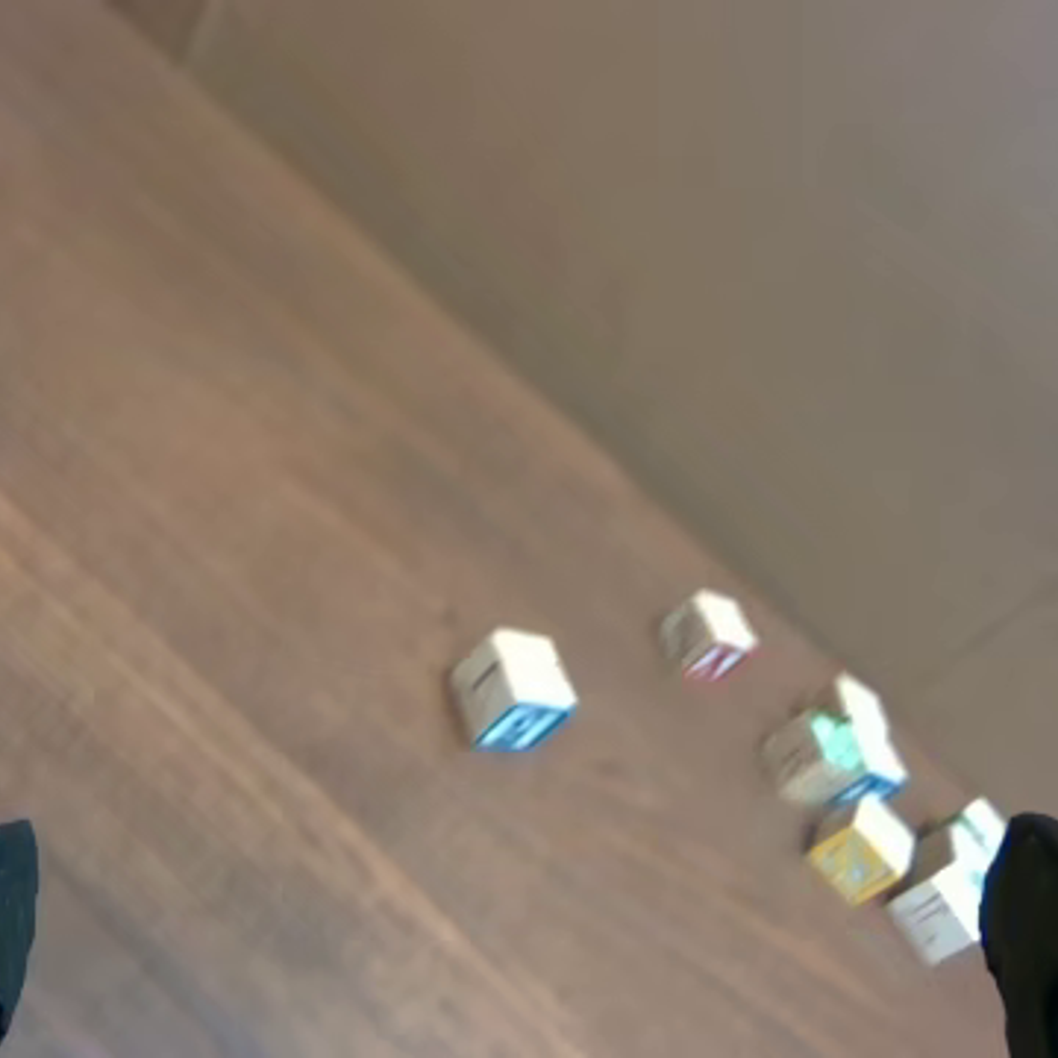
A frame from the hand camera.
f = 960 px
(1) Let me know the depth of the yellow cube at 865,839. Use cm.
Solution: It's 42.0 centimeters away.
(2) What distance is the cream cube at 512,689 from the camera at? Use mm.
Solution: Somewhere near 333 millimeters.
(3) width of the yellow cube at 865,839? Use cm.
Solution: About 4.3 centimeters.
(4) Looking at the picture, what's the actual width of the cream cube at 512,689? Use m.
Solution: Best guess: 0.039 meters.
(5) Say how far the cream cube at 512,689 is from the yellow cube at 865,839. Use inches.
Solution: Just about 7.8 inches.
